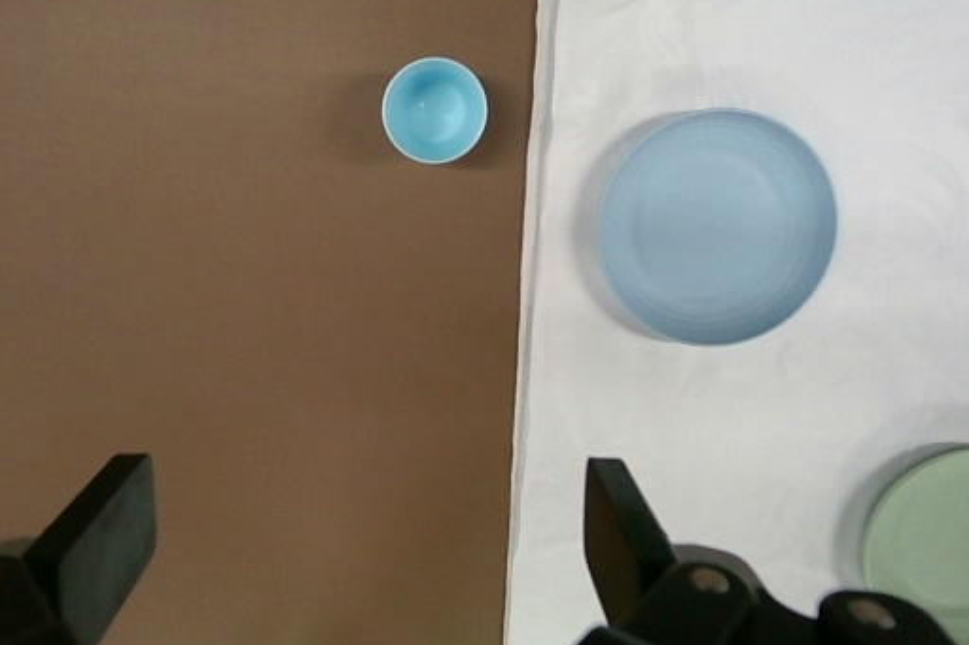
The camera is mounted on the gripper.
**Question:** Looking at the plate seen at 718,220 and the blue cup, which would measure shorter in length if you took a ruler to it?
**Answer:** the blue cup

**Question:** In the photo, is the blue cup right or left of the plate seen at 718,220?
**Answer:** left

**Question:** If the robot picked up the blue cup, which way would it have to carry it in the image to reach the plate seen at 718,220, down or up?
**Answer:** down

